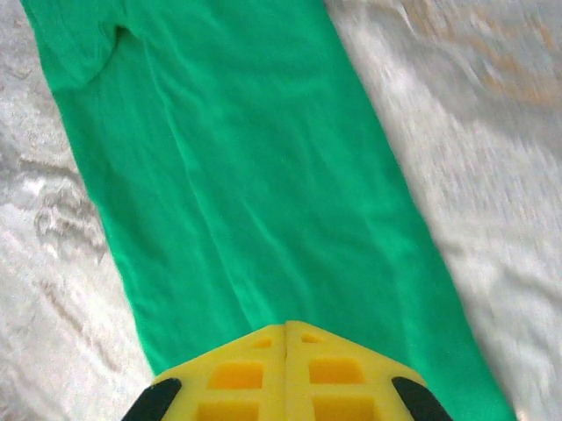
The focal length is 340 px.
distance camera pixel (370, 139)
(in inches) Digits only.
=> 6.5
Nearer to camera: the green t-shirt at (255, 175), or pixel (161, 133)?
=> green t-shirt at (255, 175)
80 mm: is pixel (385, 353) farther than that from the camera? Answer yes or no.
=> Yes
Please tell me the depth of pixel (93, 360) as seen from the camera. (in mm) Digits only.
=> 288
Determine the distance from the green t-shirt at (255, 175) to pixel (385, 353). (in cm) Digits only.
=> 11.5
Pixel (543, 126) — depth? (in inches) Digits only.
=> 5.3
